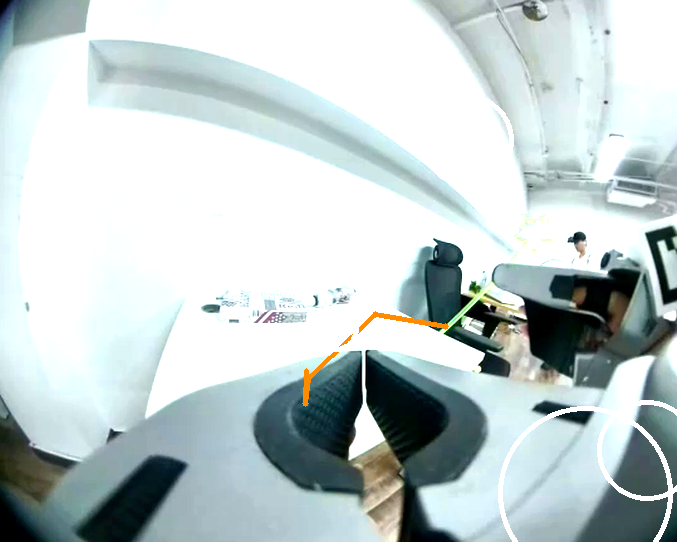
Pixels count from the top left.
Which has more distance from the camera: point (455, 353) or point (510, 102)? Point (510, 102) is the more distant one.
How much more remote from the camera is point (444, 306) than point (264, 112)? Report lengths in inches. 22.3 inches.
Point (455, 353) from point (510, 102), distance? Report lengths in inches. approx 123.3 inches
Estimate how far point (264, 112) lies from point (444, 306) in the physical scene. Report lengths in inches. Straight line: 54.2 inches.
